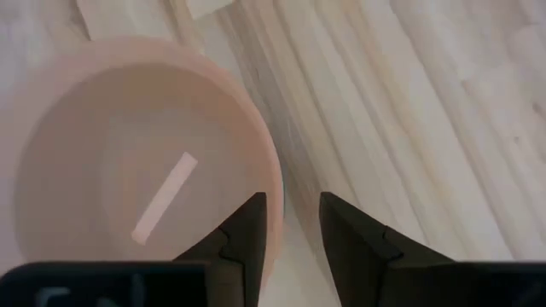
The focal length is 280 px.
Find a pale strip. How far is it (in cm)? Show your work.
Location: (164, 198)
Edge pixels: (135, 240), (191, 156)
Apparent size = sqrt((191 - 135)**2 + (240 - 156)**2) = 101 px
Actual size ~ 8.0 cm
Distance from the camera = focal length * actual size / apparent size = 280 * 8.0 / 101 = 22.2 cm
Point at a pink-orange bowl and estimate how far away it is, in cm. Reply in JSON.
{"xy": [128, 170], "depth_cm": 21.9}
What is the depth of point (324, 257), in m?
0.230
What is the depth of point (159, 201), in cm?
22.2
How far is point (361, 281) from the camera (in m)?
0.071
